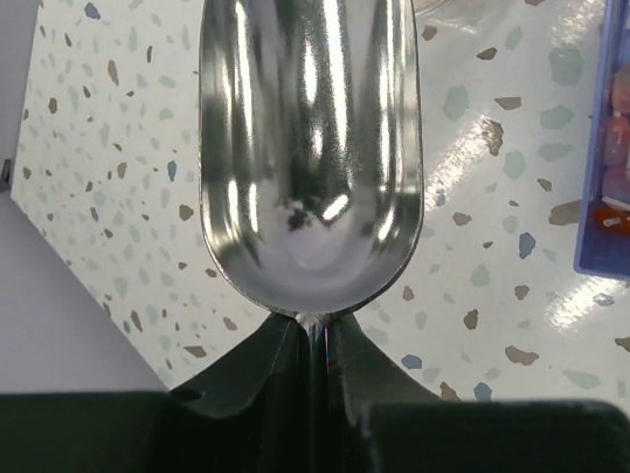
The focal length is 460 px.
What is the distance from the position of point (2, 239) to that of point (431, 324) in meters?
0.546

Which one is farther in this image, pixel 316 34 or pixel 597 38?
pixel 597 38

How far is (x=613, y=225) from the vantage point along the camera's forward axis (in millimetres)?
208

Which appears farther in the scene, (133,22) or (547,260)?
(133,22)

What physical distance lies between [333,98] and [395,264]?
0.044m

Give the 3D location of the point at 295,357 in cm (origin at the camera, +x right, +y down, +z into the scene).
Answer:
(-0.4, 2.4, 9.2)

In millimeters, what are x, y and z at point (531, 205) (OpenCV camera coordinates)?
(121, -17, 247)

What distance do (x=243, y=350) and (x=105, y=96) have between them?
40.6cm

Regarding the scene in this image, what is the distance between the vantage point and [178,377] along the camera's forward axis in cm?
50.3

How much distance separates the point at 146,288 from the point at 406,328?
0.954 ft

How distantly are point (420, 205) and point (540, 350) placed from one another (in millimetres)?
203

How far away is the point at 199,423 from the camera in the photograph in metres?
0.035

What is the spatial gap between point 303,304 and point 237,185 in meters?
0.035

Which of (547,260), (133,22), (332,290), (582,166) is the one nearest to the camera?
(332,290)

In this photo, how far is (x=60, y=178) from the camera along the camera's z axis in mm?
515

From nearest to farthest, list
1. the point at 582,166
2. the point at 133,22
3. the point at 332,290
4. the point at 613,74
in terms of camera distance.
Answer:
the point at 332,290 → the point at 613,74 → the point at 582,166 → the point at 133,22

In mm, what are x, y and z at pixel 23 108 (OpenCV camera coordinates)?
(-322, -142, 515)

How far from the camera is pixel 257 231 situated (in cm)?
11.6

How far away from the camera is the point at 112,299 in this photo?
0.529 m

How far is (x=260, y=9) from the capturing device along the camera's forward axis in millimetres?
115

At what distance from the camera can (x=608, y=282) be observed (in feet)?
0.774

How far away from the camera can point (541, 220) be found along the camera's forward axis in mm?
246
